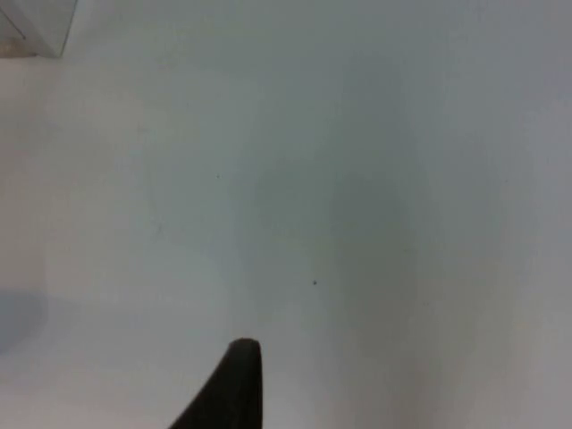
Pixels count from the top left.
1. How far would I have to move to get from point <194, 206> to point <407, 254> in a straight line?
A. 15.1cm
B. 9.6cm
A
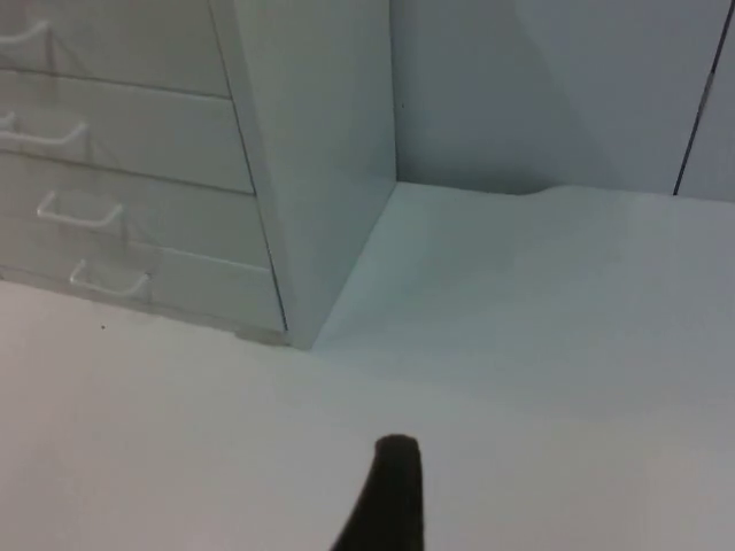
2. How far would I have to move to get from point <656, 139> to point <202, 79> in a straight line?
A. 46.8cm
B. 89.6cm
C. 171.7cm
A
